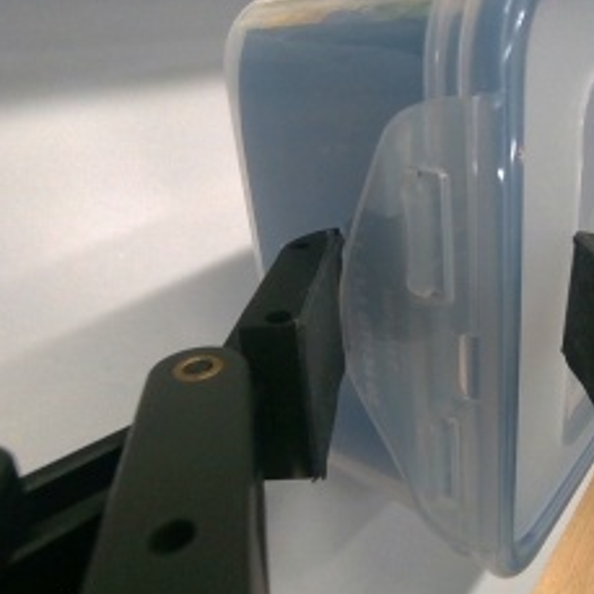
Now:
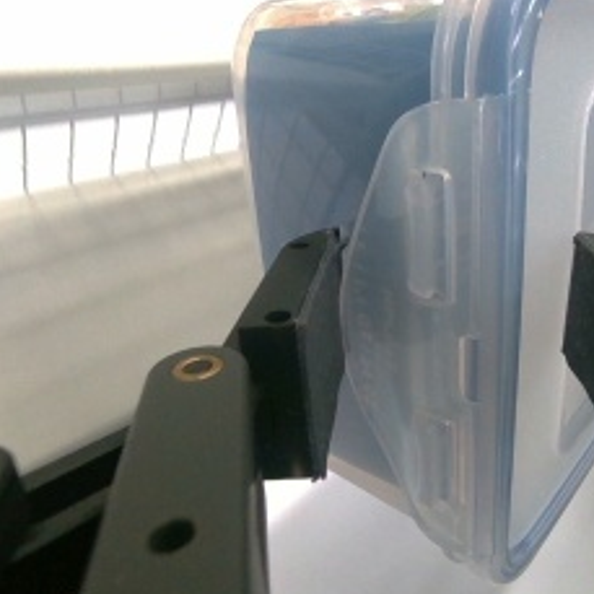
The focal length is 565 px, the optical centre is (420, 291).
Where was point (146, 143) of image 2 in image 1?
out of view
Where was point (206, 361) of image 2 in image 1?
on the gripper
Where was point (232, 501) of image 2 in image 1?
on the gripper
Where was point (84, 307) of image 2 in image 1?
out of view
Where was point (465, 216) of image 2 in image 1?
moved
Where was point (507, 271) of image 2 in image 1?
moved
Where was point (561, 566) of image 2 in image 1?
out of view
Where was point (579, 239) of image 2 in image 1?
moved
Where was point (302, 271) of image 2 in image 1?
on the gripper
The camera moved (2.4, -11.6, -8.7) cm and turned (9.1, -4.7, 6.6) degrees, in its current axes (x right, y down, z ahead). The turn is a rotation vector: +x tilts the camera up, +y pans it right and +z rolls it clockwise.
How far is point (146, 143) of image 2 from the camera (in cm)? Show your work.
In image 1: out of view, so can't triangulate
Depth by eye ≈ 39.8 cm
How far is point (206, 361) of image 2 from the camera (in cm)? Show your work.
In image 1: it moves with the camera, so can't triangulate
Depth by eye ≈ 7.6 cm
